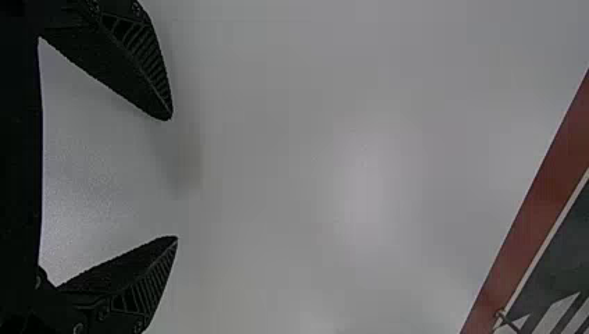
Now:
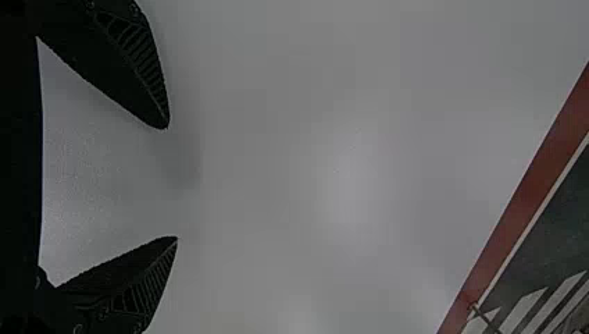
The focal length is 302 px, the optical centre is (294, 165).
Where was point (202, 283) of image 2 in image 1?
[201, 269]
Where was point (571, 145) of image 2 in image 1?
out of view
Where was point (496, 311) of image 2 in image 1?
[525, 318]
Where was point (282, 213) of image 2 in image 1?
[283, 192]
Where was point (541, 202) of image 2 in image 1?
[566, 200]
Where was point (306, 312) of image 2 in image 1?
[316, 305]
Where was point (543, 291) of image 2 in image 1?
[575, 297]
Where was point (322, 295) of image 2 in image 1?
[332, 286]
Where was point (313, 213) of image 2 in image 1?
[316, 192]
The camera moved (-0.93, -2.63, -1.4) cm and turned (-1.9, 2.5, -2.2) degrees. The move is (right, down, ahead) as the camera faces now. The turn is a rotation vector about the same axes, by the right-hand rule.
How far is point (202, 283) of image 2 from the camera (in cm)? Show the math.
Same point in image 1: (201, 269)
Lens distortion: small
Corrected for the turn = (201, 269) rotated by (1.9, -2.5, 2.2) degrees = (184, 255)
Parallax in y = 255 - 283 = -28 px
Pixels from centre = 255 - 165 = 90 px
Depth = (focal length * move down - pixels from centre * move ahead) / parallax = (302 * (-2.63) - 90 * (-1.4)) / (-28) = (-794.26 - (-126)) / (-28) = -668.26 / (-28) = 23.9 cm
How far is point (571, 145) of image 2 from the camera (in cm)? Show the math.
Same point in image 1: out of view, so can't triangulate
Depth by eye ≈ 214.5 cm
